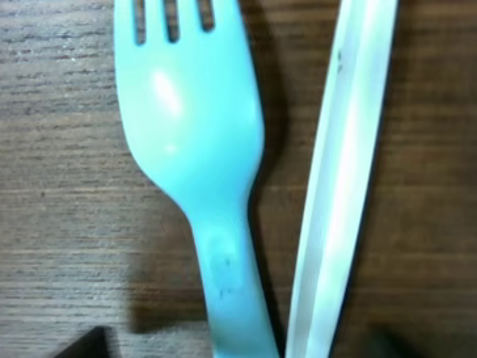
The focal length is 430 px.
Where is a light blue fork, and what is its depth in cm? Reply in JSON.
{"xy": [190, 112], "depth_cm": 7.5}
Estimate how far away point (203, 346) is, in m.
0.103
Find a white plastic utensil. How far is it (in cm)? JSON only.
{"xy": [354, 91], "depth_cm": 7.8}
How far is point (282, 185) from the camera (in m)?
0.089
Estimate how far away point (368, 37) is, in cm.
7.5
